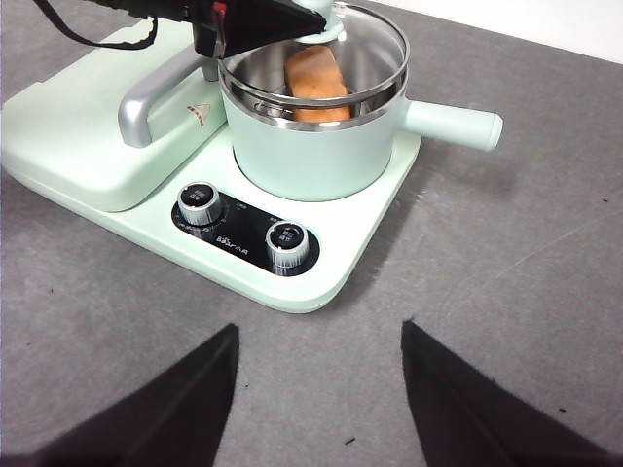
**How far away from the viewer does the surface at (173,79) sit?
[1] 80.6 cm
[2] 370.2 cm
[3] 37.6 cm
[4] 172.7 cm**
3

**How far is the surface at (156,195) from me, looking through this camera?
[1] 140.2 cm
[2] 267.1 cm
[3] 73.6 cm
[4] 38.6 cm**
4

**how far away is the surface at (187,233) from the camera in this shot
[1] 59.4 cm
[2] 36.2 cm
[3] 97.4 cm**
2

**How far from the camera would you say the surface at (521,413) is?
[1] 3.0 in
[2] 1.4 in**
1

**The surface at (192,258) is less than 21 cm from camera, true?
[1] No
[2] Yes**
1

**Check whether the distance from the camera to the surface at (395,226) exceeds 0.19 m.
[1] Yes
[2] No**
1

